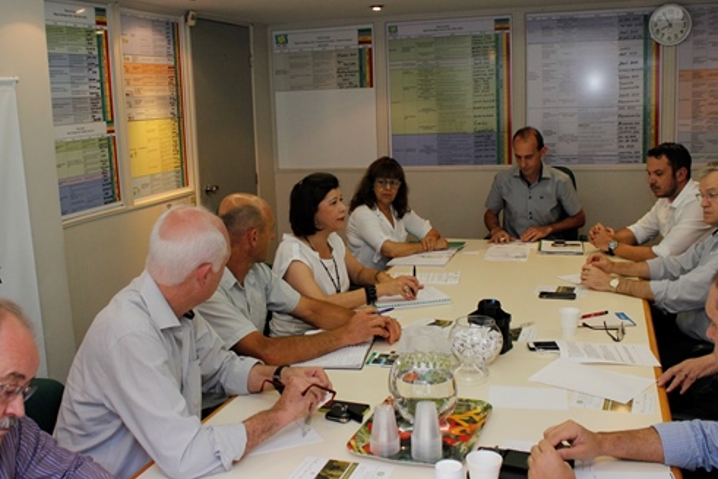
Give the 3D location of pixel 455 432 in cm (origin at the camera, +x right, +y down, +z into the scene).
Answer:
(24, 48, 192)

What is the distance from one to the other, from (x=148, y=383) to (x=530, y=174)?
367 centimetres

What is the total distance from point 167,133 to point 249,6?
981mm

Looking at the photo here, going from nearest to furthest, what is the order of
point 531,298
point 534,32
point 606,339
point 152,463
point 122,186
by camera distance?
1. point 152,463
2. point 606,339
3. point 531,298
4. point 122,186
5. point 534,32

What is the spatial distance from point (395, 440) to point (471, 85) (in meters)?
4.25

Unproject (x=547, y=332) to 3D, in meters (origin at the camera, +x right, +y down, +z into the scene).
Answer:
(0.68, 0.33, 2.80)

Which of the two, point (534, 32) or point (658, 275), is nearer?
point (658, 275)

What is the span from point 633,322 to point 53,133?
281 centimetres

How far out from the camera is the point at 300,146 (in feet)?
20.0

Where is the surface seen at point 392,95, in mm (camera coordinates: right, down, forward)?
(256, -1099, 5858)

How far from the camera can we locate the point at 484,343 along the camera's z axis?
2418mm

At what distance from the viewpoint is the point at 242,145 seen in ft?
18.8

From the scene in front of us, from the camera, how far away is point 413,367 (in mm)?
2032

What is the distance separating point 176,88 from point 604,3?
297cm

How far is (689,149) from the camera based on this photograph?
536 centimetres

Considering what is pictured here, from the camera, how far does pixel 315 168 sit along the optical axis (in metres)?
6.08

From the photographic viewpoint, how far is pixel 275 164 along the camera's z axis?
6.17m

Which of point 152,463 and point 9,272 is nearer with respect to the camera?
point 152,463

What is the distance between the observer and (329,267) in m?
3.52

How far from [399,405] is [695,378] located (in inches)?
41.1

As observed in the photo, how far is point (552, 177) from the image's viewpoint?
5060 millimetres

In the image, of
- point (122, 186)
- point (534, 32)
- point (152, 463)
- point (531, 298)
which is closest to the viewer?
point (152, 463)
